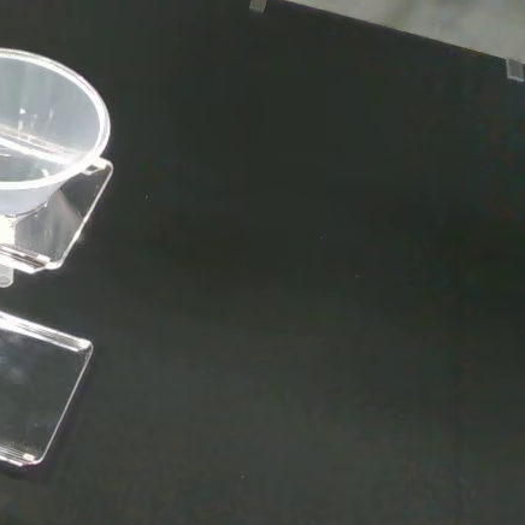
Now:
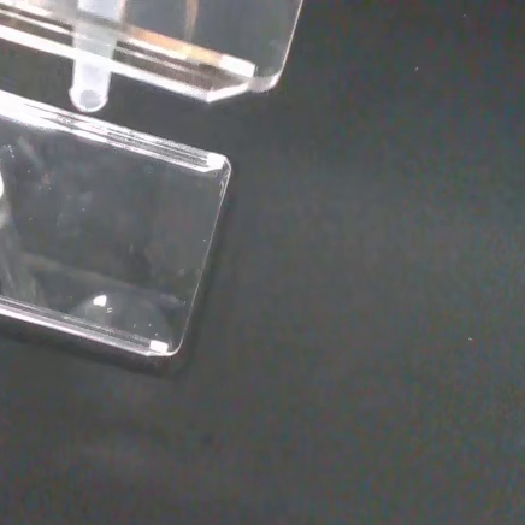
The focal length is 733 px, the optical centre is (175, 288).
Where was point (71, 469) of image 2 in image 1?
out of view
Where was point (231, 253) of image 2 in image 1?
[87, 402]
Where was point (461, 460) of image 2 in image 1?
out of view
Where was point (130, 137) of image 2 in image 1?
[28, 326]
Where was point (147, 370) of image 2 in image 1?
[18, 475]
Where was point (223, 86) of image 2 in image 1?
[35, 267]
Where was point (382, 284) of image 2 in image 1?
[187, 428]
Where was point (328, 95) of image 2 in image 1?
[164, 309]
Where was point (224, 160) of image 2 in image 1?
[89, 344]
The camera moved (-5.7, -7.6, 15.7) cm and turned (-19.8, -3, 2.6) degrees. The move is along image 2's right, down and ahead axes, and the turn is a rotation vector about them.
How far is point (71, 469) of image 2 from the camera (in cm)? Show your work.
Match in image 1: out of view, so can't triangulate
Depth by eye ≈ 28.4 cm
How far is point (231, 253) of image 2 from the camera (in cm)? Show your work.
Match in image 1: (87, 402)
Lens distortion: small
Without the rotation = (87, 402) rotated by (19.8, 3, -2.6) degrees = (125, 149)
Shift in x = 125 − 231 = -106 px
Pixels from centre = 125 − 175 = -50 px
Depth = (focal length × move right − pixels from centre × move ahead) ÷ shift = (733 × (-5.7) − (-50) × 15.7) ÷ (-106) = (-4178.1 − (-785)) ÷ (-106) = -3393.1 ÷ (-106) = 32.0 cm
